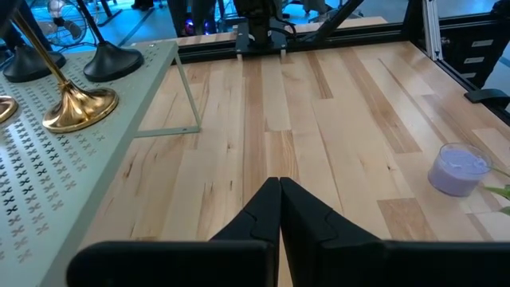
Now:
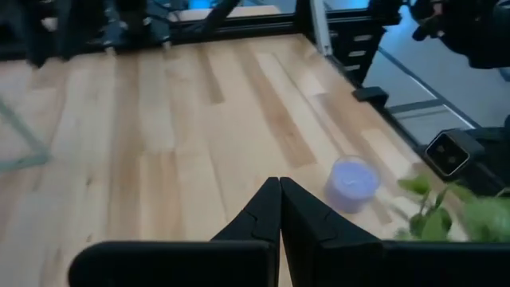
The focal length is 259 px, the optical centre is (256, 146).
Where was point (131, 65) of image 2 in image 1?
[254, 68]
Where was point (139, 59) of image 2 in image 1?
[260, 63]
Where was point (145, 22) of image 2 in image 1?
[268, 34]
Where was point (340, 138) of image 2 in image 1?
[448, 133]
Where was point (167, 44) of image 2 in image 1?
[283, 51]
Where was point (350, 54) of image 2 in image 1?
[465, 61]
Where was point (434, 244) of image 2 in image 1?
on the gripper
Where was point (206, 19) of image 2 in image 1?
[318, 30]
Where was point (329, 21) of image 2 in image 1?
[442, 27]
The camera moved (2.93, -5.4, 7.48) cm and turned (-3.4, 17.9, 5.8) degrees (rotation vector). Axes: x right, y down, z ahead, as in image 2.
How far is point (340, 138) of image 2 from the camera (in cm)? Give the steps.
In image 1: (448, 133)
Lens distortion: small
With the camera's turn undone = (448, 133) rotated by (3.4, -17.9, -5.8) degrees = (342, 108)
Disparity in y = 108 - 138 = -30 px
Pixels from centre = 108 - 146 = -38 px
Depth = (focal length * move down - pixels from centre * move ahead) / disparity = (259 * (-5.4) - (-38) * 7.48) / (-30) = (-1398.6 - (-284.24)) / (-30) = -1114.36 / (-30) = 37.1 cm
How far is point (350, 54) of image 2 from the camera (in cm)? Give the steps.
In image 1: (465, 61)
Lens distortion: small
With the camera's turn undone = (465, 61) rotated by (3.4, -17.9, -5.8) degrees = (350, 45)
Disparity in y = 45 - 54 = -9 px, too small to triangulate
Depth by eye ≈ 69.0 cm
